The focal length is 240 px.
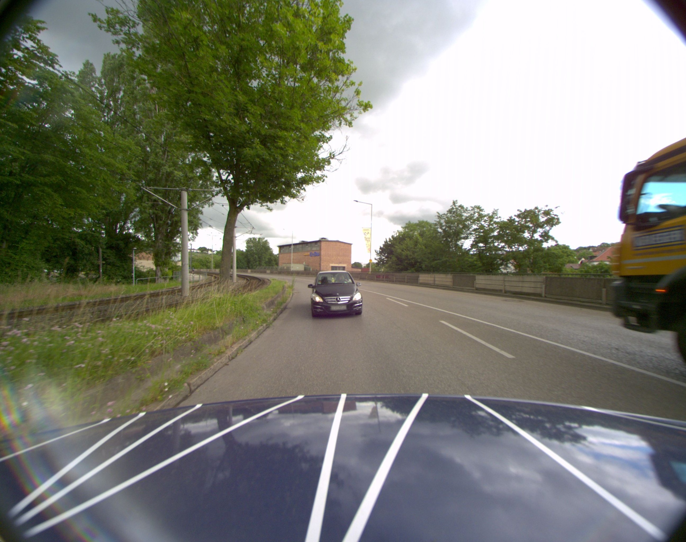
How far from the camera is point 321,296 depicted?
801 cm

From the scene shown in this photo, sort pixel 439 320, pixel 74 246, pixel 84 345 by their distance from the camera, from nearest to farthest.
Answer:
pixel 84 345 → pixel 439 320 → pixel 74 246

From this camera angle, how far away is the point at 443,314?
847cm

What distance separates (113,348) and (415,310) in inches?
343

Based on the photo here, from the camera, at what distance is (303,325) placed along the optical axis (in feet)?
25.1

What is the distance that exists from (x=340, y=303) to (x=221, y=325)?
385cm

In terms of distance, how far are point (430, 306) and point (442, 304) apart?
2.98 feet

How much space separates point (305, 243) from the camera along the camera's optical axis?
2657 inches

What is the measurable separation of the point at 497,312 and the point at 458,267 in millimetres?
18440

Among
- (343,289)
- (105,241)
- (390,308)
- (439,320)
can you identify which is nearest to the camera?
(439,320)

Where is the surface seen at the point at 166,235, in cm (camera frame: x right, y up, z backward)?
(-2137, 453, -2901)

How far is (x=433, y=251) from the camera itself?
31934mm

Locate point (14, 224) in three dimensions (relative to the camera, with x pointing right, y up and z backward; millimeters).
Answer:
(-18608, 2785, -13595)

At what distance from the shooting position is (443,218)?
87.7ft

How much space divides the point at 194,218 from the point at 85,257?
1035cm

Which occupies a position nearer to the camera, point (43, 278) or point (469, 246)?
point (43, 278)

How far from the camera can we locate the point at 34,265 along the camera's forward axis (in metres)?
14.9

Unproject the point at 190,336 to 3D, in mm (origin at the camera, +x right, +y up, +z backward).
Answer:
(-2724, -1108, -4261)

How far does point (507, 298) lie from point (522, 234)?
551 inches

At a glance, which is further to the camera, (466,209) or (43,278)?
(466,209)

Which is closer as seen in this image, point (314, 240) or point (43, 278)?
point (43, 278)

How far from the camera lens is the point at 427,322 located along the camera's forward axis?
7.39 metres

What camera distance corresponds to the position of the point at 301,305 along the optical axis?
11876 millimetres
